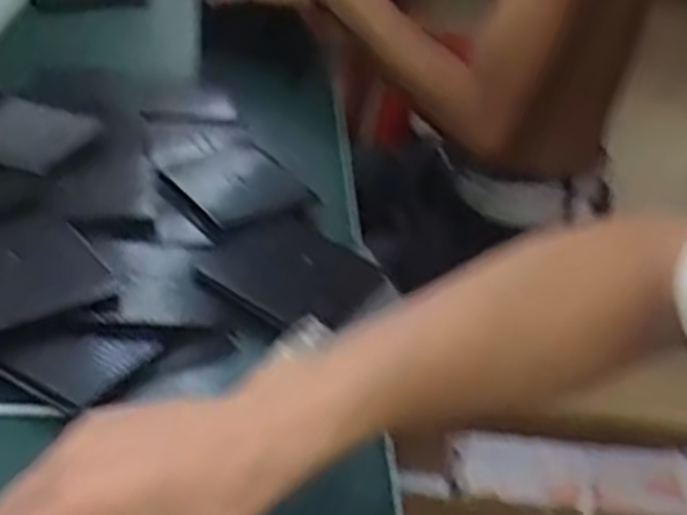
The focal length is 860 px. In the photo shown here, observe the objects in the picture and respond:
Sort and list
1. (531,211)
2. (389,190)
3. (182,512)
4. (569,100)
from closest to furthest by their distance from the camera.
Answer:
(182,512) → (569,100) → (531,211) → (389,190)

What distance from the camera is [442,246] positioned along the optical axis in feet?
4.146

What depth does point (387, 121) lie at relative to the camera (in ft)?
3.552

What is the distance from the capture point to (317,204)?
0.701 meters

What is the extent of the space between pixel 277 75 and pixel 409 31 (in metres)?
0.139

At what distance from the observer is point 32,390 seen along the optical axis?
49.1cm

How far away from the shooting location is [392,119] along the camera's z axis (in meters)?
1.055

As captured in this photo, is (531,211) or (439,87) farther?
(531,211)

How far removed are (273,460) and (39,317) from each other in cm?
22.7

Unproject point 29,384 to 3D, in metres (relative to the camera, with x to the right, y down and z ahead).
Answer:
(-0.180, 0.073, 0.493)

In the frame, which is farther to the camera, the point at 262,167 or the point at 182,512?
the point at 262,167

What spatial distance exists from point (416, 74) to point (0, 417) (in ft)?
1.851

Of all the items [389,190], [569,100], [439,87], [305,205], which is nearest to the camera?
[305,205]

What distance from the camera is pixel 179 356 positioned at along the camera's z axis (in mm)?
543

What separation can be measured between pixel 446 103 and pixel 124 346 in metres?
0.507

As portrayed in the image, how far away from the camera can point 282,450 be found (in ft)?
1.210

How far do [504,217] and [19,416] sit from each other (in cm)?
66.2

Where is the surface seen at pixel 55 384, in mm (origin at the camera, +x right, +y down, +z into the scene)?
(-165, 73, 494)

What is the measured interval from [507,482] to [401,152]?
43.2 centimetres

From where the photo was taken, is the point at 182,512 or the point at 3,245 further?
the point at 3,245

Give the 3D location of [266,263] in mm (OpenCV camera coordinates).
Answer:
(-57, 5, 640)

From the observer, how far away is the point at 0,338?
1.667 ft

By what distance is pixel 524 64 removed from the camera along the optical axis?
2.573 feet
